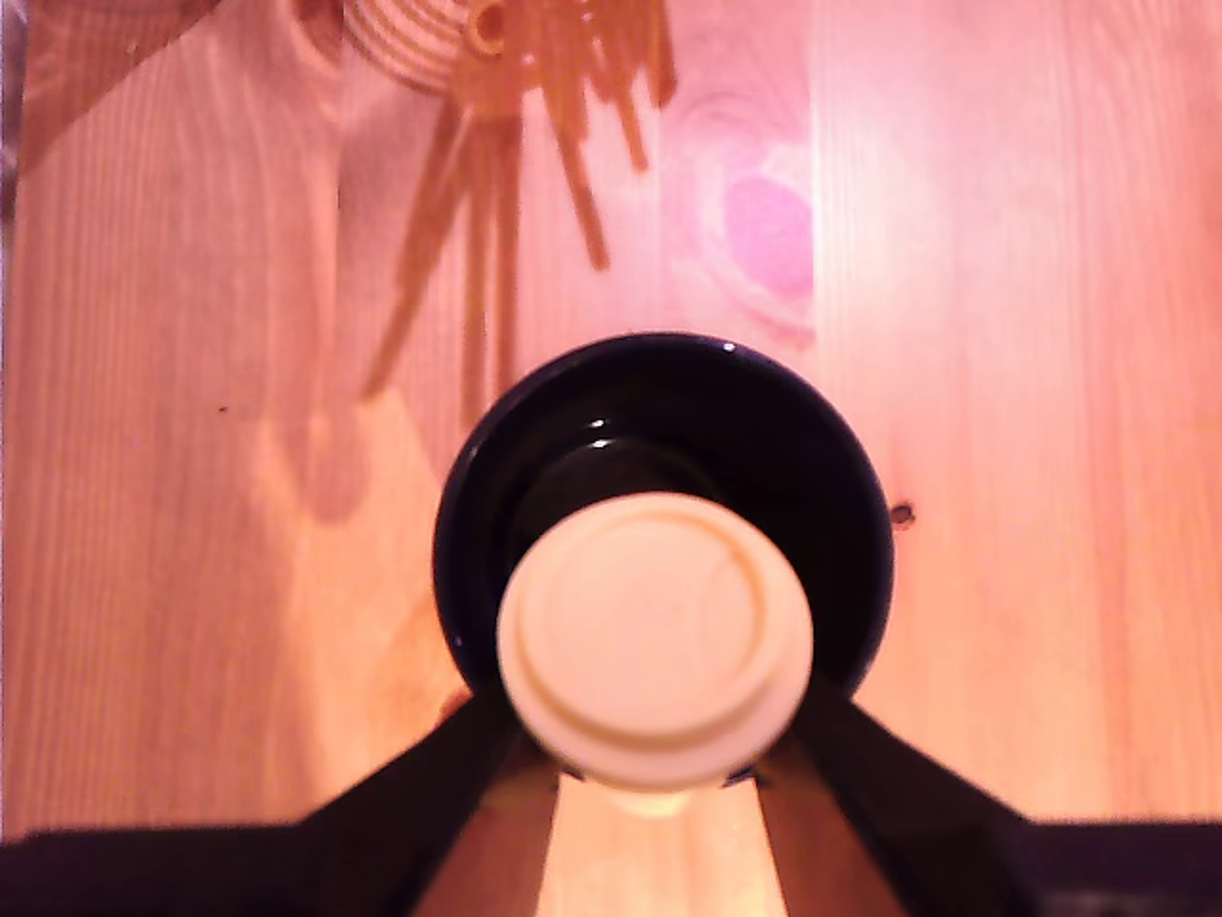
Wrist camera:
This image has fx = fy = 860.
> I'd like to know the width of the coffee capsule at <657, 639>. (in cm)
3.5 cm
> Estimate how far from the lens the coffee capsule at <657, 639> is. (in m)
0.093 m
